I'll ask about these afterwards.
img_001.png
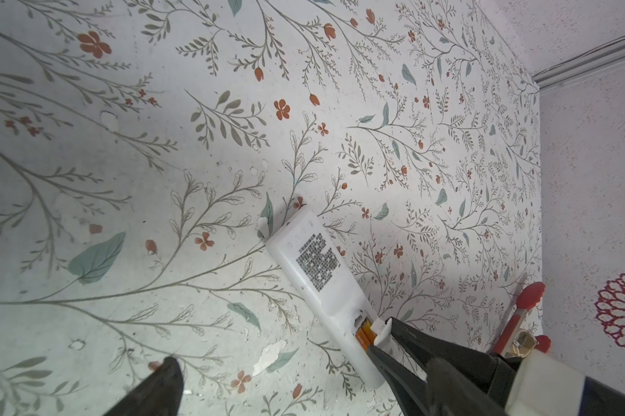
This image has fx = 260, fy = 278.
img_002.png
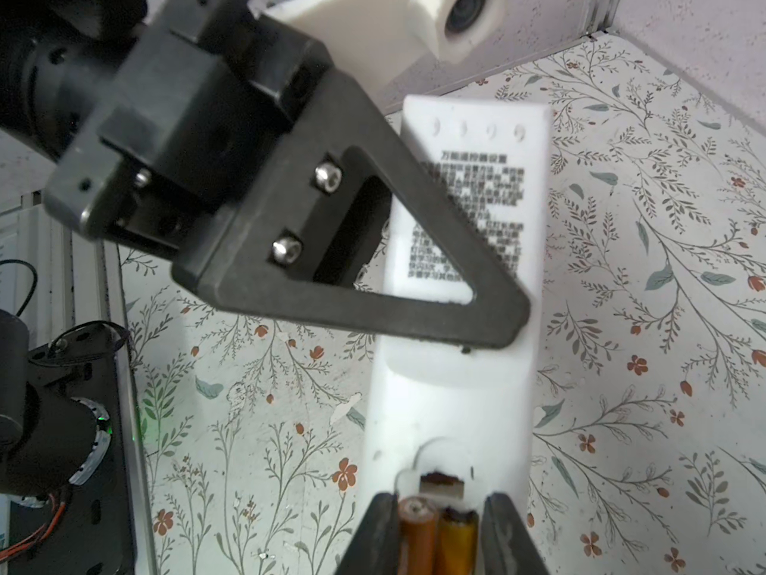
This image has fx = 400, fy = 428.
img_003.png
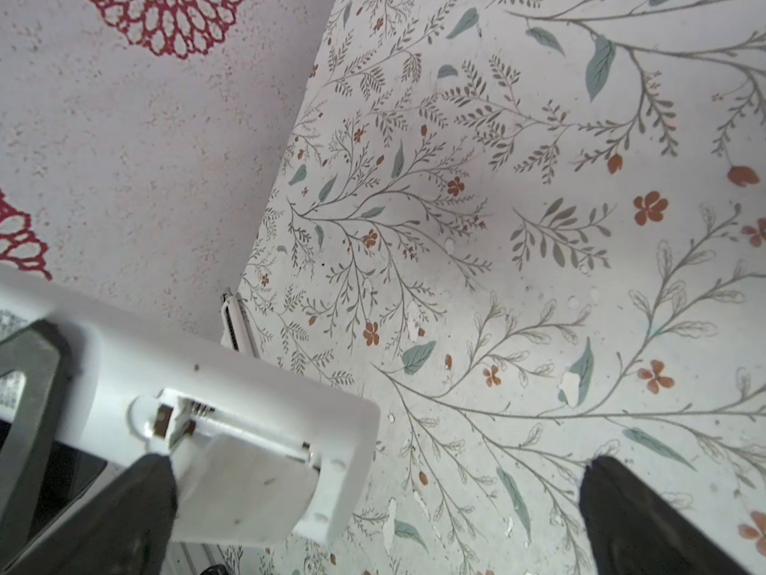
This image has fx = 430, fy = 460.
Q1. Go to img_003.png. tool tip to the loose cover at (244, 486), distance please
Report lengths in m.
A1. 0.068m.

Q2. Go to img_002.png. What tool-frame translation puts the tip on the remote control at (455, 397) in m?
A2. Right: 0.005m, up: 0.012m, forward: 0.025m.

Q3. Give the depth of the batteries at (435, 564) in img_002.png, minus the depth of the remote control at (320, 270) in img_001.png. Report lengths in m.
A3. -0.118m.

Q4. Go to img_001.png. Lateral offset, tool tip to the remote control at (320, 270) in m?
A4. Right: 0.013m.

